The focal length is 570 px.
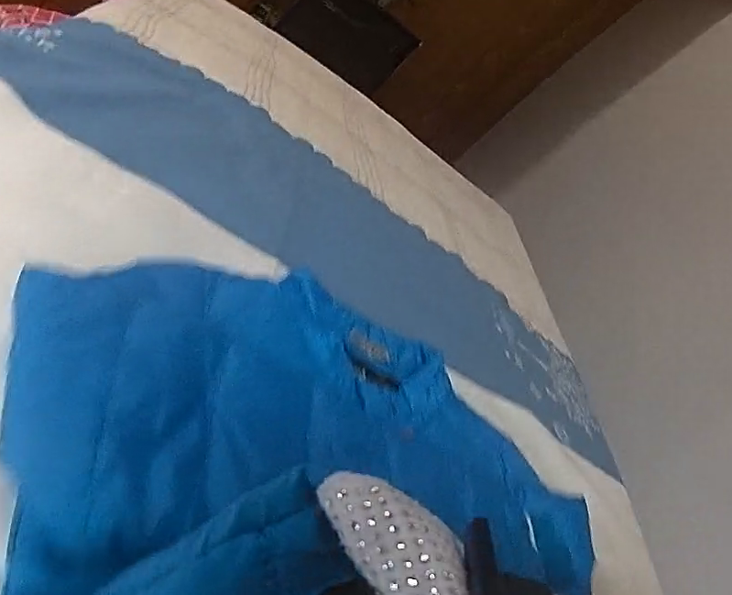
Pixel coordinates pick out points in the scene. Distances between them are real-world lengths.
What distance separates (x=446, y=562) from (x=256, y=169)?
541 mm

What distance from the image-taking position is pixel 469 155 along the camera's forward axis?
275.1 centimetres

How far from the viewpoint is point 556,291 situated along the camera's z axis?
1760 mm

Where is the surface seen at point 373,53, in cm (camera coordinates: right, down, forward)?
(0.5, -82.6, 176.7)

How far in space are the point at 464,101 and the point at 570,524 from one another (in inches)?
97.98

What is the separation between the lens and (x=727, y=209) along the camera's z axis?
1.33 metres

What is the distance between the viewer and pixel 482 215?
1134 millimetres

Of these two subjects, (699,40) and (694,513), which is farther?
(699,40)

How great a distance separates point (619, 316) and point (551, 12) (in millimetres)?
1670

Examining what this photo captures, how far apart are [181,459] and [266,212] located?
33.1cm

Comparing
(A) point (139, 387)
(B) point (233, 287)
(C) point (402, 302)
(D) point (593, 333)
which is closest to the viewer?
(A) point (139, 387)

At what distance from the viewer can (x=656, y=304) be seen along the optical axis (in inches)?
54.89

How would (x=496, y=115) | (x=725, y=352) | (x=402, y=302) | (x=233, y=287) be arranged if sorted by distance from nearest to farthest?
(x=233, y=287)
(x=402, y=302)
(x=725, y=352)
(x=496, y=115)

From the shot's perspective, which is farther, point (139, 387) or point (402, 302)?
point (402, 302)

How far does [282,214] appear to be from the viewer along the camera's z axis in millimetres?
557

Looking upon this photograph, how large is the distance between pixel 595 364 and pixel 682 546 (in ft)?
1.99

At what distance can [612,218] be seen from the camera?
67.18 inches

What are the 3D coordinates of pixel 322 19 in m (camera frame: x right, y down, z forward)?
(-0.161, -0.922, 1.691)

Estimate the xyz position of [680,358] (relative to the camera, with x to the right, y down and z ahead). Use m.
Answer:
(0.785, 0.128, 1.246)

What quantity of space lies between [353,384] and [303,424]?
8.2 cm

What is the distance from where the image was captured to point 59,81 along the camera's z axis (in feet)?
1.45

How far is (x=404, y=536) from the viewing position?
95 millimetres

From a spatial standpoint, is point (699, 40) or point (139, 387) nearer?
point (139, 387)
